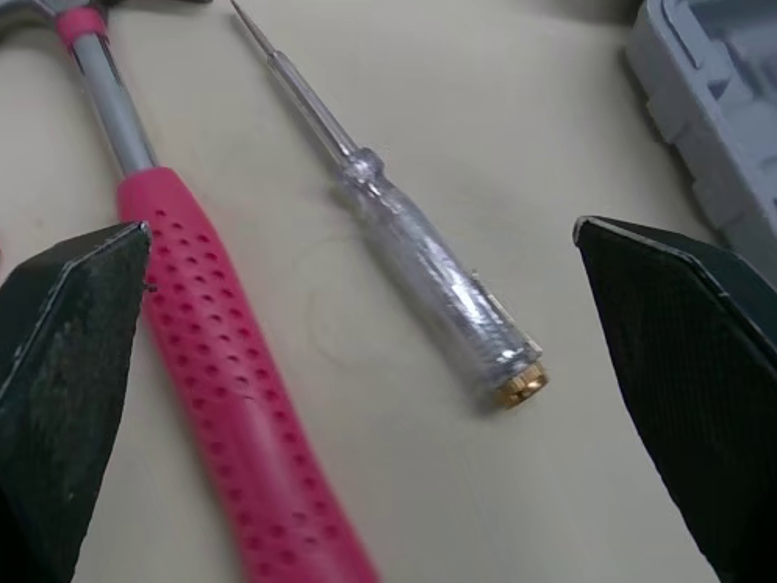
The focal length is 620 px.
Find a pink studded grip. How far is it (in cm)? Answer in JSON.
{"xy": [299, 544], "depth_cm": 11.8}
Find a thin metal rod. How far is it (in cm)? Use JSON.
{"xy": [333, 138], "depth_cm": 16.9}
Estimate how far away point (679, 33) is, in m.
0.159
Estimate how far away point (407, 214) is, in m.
0.159
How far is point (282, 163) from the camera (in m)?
0.166
